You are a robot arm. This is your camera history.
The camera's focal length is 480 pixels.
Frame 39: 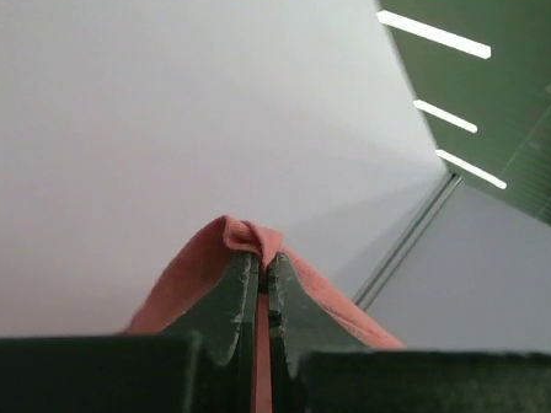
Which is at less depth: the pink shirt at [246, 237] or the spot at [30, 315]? The closer one is the pink shirt at [246, 237].
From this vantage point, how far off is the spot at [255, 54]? Somewhere near 48.8 centimetres.
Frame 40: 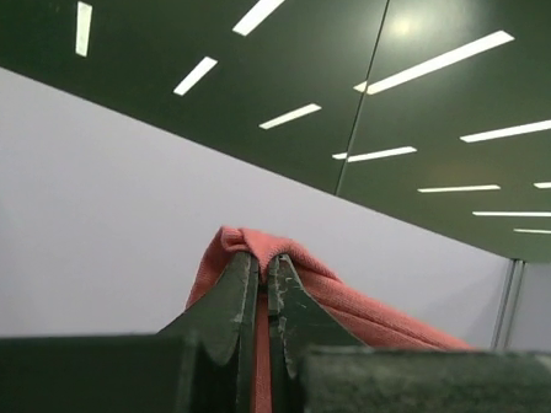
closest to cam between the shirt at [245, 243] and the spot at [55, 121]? Should be the shirt at [245, 243].
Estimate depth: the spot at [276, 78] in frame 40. I'd estimate 157.7 centimetres.
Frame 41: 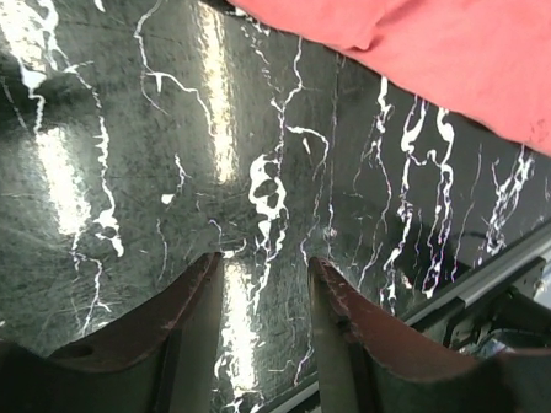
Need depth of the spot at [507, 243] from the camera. It's roughly 53.5 centimetres from the lens.
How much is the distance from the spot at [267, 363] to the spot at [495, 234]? Somewhere around 29.7 centimetres.
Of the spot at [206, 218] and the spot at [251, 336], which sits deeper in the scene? The more distant is the spot at [251, 336].
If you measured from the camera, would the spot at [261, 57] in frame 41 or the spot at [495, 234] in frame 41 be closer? The spot at [261, 57] in frame 41 is nearer the lens.
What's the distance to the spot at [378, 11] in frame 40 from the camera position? The camera is 136.1 centimetres from the spot at [378, 11] in frame 40.
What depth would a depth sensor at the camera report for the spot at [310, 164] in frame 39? It's about 65.7 centimetres away.
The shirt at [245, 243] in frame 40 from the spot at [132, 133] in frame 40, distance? ~71.9 centimetres
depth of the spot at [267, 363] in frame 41 Close to 34.4 centimetres.
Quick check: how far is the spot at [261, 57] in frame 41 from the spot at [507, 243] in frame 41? About 41.4 centimetres.
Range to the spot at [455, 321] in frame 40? Roughly 107.9 centimetres.
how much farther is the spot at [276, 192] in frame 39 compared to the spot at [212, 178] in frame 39 Around 10.0 centimetres deeper.
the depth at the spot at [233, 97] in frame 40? It's roughly 166.7 centimetres from the lens.
